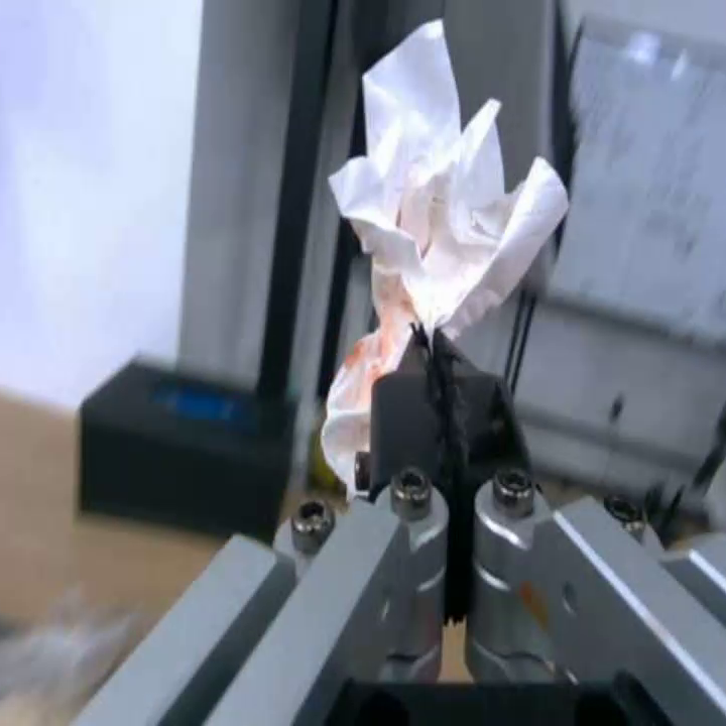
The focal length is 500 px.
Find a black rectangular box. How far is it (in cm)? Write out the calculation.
Position in the image: (186, 452)
Endpoints: (80, 430), (289, 468)
Size in pixels = √((289 − 80)² + (468 − 430)²) = 212 px
Actual size ≈ 20.2 cm
Distance from the camera = focal length × actual size ÷ size in pixels = 500 × 20.2 ÷ 212 = 47.6 cm
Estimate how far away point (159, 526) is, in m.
0.511
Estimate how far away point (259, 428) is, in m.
0.564
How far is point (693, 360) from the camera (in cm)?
269.6
